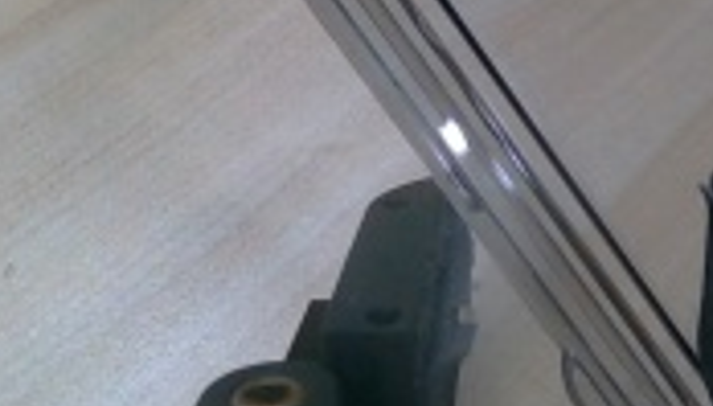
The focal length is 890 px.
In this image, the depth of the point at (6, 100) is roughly 14.5 centimeters.
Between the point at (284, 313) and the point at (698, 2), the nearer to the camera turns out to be the point at (284, 313).
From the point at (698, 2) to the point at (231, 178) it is 9.8 centimeters.
